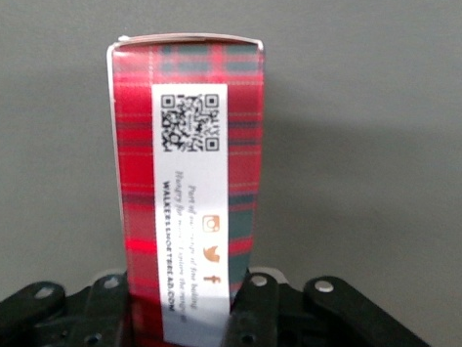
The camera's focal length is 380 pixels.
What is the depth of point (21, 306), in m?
0.103
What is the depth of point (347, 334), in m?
0.091
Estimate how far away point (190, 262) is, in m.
0.105
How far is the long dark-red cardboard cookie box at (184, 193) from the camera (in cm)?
10.5
